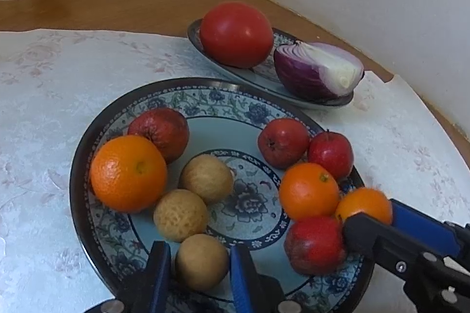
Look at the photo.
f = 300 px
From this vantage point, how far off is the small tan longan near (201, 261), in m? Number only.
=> 0.113
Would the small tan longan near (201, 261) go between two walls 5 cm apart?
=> yep
